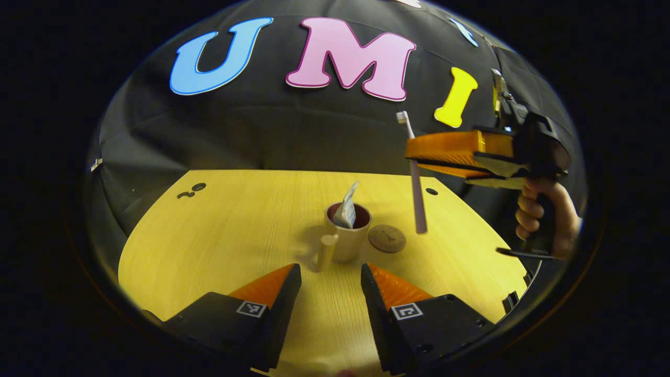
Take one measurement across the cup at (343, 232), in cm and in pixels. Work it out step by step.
Real size ~ 6.5 cm
Opposite edges: (325, 231), (367, 234)
Size in pixels = sqrt((367 - 325)**2 + (234 - 231)**2) = 42 px
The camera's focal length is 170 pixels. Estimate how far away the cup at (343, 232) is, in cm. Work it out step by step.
Distance = focal length * real size / size in pixels = 170 * 6.5 / 42 = 26.3 cm
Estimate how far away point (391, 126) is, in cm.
48.2
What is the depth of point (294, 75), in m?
0.323
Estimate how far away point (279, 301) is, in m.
0.081
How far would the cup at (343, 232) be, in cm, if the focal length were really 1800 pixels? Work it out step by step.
Distance = focal length * real size / size in pixels = 1800 * 6.5 / 42 = 278.6 cm
